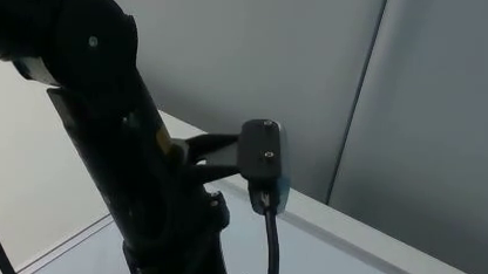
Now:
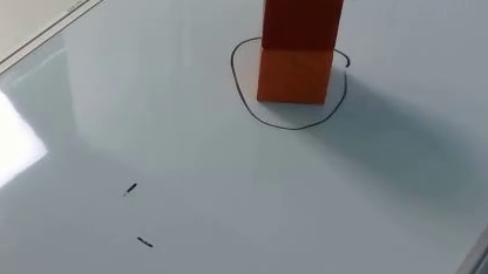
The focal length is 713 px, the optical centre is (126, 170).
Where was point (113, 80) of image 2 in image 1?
out of view
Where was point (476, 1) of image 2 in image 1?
out of view
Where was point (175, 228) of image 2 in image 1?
out of view
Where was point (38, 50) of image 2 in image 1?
out of view
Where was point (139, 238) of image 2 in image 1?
out of view
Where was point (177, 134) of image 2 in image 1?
out of view
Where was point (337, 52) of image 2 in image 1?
out of view
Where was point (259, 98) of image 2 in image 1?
out of view
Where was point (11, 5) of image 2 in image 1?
out of view
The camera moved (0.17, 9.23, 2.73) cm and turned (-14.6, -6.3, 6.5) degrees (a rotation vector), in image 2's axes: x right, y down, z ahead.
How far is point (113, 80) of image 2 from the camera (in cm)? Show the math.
Same point in image 1: out of view, so can't triangulate
Depth by eye ≈ 57.1 cm
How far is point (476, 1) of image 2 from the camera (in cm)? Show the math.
Same point in image 1: out of view, so can't triangulate
Depth by eye ≈ 59.6 cm
